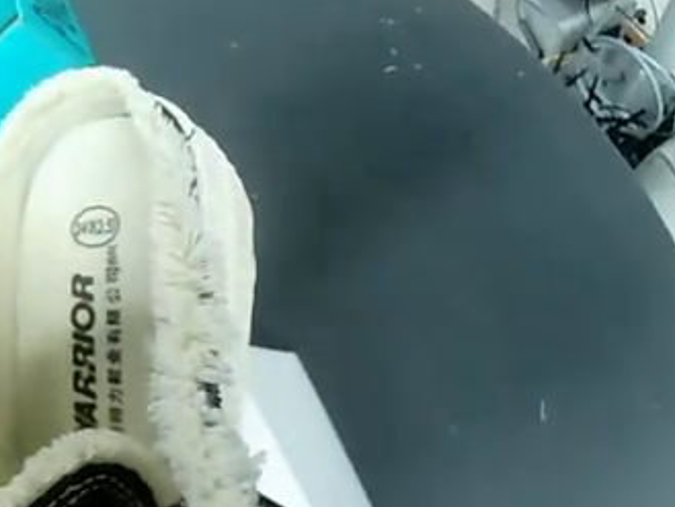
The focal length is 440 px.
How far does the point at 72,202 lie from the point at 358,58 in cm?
35.7

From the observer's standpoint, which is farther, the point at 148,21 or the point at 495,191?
the point at 148,21

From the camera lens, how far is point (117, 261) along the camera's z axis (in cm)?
11.3

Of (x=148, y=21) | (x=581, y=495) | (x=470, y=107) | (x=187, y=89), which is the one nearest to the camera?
(x=581, y=495)

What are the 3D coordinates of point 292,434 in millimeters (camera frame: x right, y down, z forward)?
(-21, 94, 213)

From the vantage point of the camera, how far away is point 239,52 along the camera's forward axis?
0.427 m

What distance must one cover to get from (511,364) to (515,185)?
14.5 centimetres

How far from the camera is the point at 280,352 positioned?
312mm

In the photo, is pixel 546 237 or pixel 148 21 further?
pixel 148 21

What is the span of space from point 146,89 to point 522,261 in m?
0.416

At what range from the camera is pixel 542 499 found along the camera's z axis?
0.906ft

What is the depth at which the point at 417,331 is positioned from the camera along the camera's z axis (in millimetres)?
327

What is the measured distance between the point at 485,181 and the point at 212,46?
318 mm

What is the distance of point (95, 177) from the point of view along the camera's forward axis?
0.111m

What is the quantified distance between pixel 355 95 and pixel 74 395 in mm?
356

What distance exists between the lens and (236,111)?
405mm

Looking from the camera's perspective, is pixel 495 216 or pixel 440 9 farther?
pixel 440 9

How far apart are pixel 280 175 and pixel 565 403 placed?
0.303 m

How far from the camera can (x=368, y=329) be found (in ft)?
1.090

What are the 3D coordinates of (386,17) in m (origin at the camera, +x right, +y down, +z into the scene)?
(0.066, -0.250, 0.412)

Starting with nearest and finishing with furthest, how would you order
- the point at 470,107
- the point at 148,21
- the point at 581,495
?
1. the point at 581,495
2. the point at 470,107
3. the point at 148,21

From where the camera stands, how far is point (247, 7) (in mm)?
447

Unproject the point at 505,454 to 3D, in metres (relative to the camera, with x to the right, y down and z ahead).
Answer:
(0.137, 0.142, 0.291)
